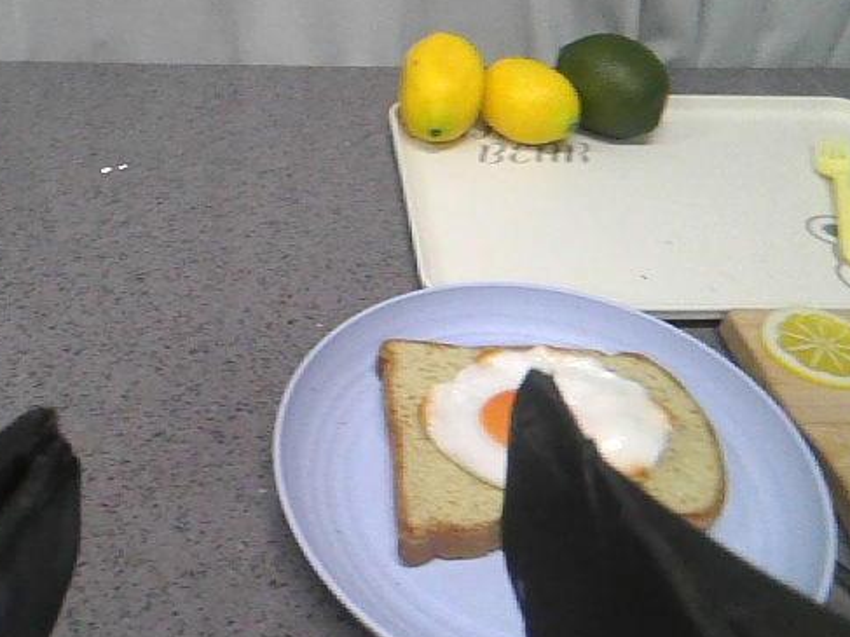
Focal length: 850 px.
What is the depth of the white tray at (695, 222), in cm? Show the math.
Real size ≈ 27.9 cm
Edges: (407, 207), (831, 207)
Size in pixels = 831 - 407 = 424 px
Distance from the camera = focal length · real size / size in pixels = 850 · 27.9 / 424 = 55.9 cm
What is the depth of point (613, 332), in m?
0.430
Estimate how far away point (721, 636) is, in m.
0.071
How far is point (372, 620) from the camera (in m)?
0.296
